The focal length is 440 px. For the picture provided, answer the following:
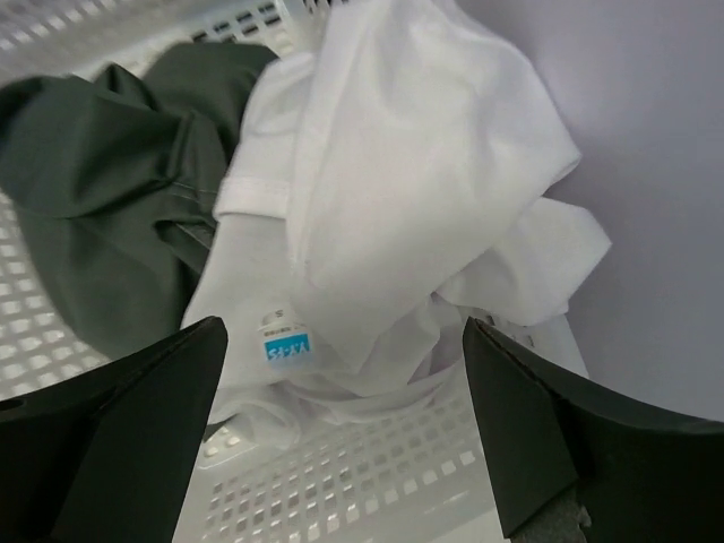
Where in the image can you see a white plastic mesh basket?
[341, 497]

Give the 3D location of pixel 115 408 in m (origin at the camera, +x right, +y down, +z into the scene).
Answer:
(-0.046, 0.025, 0.082)

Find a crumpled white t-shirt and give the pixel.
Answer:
[417,192]

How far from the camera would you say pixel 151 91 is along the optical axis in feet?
0.684

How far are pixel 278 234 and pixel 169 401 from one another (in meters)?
0.121

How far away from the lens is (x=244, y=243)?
21.3cm

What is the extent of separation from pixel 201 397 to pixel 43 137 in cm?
16.3

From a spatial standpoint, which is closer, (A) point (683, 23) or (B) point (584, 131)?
(A) point (683, 23)

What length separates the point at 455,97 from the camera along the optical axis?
0.187m

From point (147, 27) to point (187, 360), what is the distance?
0.659ft

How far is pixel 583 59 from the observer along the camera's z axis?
0.616 feet

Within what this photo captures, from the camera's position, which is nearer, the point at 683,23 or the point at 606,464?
the point at 606,464

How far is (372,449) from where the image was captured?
238 millimetres

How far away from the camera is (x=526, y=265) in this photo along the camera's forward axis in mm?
194

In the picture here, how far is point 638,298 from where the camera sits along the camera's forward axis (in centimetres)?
20.1

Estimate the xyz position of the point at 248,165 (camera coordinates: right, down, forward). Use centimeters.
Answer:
(-5.6, -5.5, 21.5)

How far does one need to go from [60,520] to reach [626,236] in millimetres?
217

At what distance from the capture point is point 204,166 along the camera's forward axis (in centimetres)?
21.6

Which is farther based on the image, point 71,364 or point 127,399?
point 71,364
